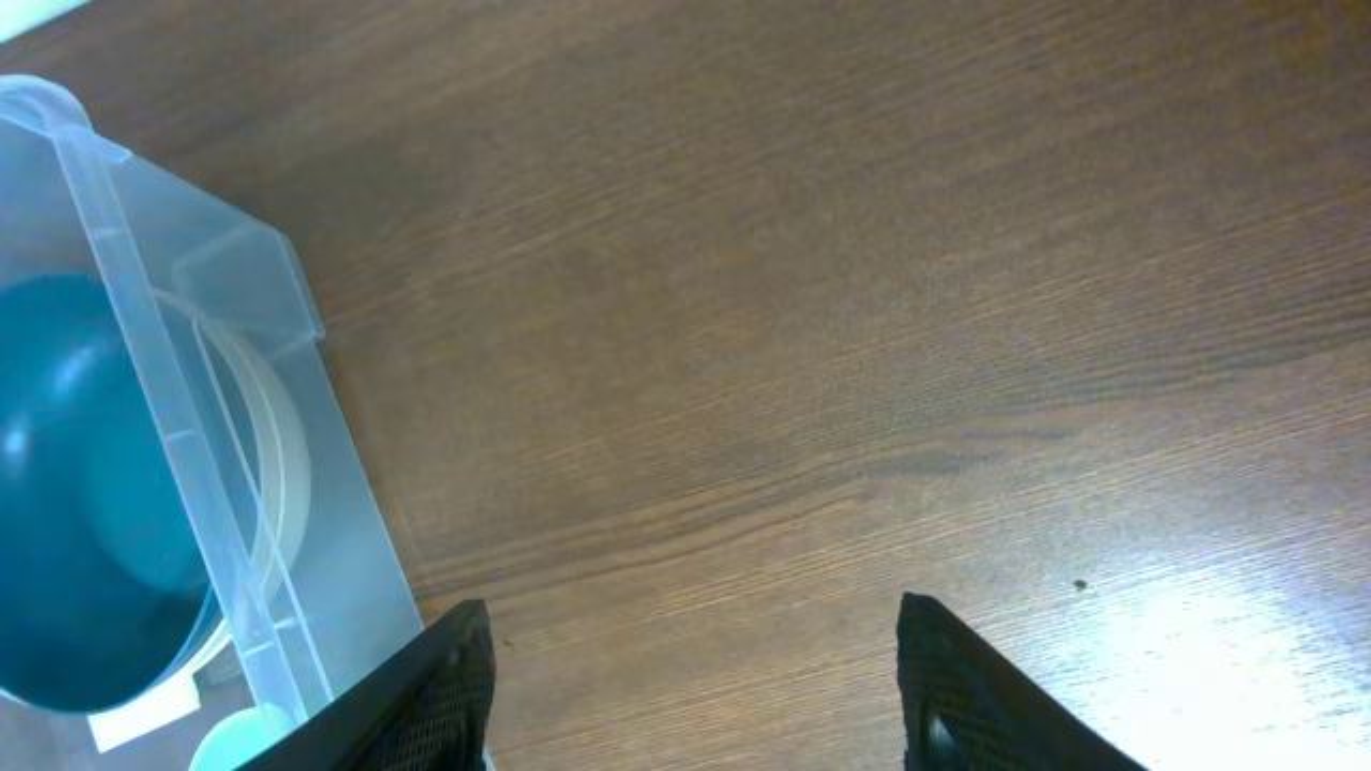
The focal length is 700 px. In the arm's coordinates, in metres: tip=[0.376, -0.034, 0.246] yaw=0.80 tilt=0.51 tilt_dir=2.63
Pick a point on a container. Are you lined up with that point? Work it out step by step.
Container: at (108, 221)
Spot straight below the gripper: (752, 486)
Offset right in the image ≈ -0.233 m
Offset up in the image ≈ 0.102 m
Image right, in the arm's axes = (cos(yaw), sin(yaw)) = (cos(0.80), sin(0.80)) = (0.697, 0.717)
Image up, in the arm's axes = (-sin(yaw), cos(yaw)) = (-0.717, 0.697)
Move = offset right × image right + offset up × image up = -0.233 × (0.697, 0.717) + 0.102 × (-0.717, 0.697) = (-0.236, -0.096) m
Target = tip + move = (0.376, -0.034) + (-0.236, -0.096) = (0.140, -0.130) m
Distance to move = √((-0.236)² + (-0.096)²) = 0.255 m
Lined up (within 0.02 m)? 0.255 ≥ 0.02, so no
